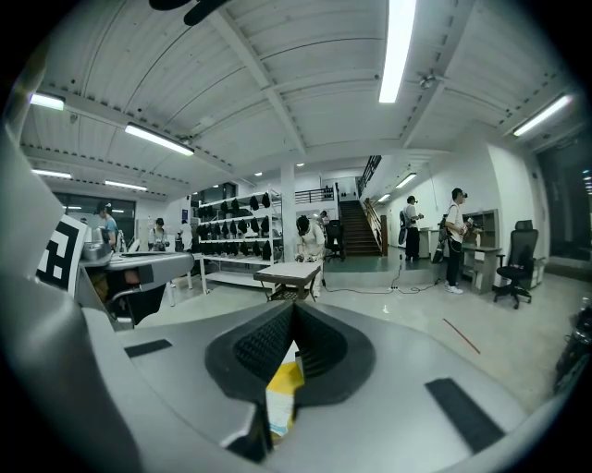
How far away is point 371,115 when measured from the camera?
5.216 feet

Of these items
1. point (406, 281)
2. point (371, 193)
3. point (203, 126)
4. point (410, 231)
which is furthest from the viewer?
point (371, 193)

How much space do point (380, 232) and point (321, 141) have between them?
3.28m

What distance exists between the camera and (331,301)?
6.449ft

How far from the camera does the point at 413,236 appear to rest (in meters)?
2.91

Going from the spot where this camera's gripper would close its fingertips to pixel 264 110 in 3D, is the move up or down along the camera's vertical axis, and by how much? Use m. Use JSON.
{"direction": "up", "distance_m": 1.793}

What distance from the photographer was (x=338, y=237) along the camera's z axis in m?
3.52

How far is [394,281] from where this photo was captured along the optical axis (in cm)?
221.1

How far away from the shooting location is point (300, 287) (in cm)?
127.4

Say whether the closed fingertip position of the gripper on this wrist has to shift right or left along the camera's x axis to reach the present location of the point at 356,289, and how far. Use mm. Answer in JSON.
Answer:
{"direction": "right", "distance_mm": 1086}

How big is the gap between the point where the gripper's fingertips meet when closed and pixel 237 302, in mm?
2343

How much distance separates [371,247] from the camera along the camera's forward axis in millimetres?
4122

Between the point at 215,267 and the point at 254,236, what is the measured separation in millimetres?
1883

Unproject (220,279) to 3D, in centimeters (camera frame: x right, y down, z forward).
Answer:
(-159.5, 97.3, 261.6)

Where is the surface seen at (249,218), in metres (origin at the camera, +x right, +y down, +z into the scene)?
(-0.849, -0.261, 2.395)

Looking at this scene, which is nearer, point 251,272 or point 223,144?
point 223,144

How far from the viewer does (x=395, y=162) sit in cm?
279.0

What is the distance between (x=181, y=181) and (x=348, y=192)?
5701mm

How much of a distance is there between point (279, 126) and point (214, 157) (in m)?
1.63

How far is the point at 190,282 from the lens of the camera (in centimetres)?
236.4

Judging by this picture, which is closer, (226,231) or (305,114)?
(305,114)

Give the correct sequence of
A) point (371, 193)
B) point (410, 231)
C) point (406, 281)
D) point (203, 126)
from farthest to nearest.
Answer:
point (371, 193), point (410, 231), point (406, 281), point (203, 126)

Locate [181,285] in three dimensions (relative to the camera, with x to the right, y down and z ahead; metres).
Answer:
(-2.520, 1.160, 2.422)

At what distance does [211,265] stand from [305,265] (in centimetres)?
311.3

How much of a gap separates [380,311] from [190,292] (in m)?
3.23

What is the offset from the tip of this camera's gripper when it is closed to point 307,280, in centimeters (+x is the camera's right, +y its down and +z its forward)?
(10.7, 39.4, 116.1)
